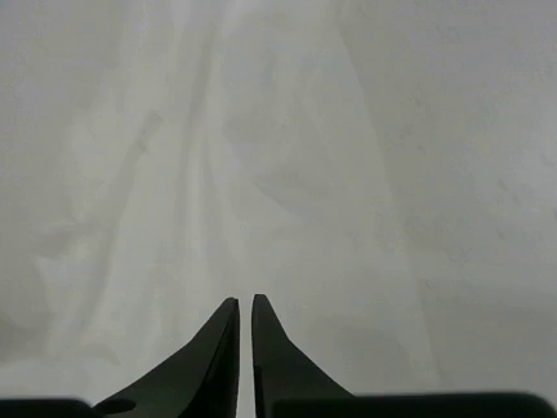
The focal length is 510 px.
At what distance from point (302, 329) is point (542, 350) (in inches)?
4.64

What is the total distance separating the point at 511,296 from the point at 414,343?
51 millimetres

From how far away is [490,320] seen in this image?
23.6 centimetres

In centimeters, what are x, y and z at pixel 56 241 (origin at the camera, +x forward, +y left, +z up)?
(37.9, 16.9, -2.5)

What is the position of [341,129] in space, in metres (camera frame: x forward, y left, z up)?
(0.278, -0.033, 0.042)

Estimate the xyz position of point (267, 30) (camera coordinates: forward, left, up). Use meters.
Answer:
(0.304, 0.007, 0.104)

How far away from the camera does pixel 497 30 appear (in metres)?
0.25

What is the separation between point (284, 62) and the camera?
0.30 m

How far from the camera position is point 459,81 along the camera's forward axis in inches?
9.90

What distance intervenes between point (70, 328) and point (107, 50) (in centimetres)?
20.4

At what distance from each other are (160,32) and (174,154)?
8.4cm

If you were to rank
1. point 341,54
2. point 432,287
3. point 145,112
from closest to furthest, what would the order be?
point 432,287
point 341,54
point 145,112

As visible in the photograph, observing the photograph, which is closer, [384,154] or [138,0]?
[384,154]

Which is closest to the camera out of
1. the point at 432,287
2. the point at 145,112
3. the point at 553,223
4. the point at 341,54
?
the point at 553,223

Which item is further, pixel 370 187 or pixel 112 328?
pixel 112 328

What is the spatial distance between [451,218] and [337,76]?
0.323 feet

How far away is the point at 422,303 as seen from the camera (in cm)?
25.1

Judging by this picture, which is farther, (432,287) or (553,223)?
(432,287)

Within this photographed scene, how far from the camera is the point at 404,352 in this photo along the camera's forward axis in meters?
0.25

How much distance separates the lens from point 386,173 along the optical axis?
26.5 centimetres

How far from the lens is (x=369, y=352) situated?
261 mm

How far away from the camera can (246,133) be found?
12.04 inches

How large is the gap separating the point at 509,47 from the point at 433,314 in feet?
0.43
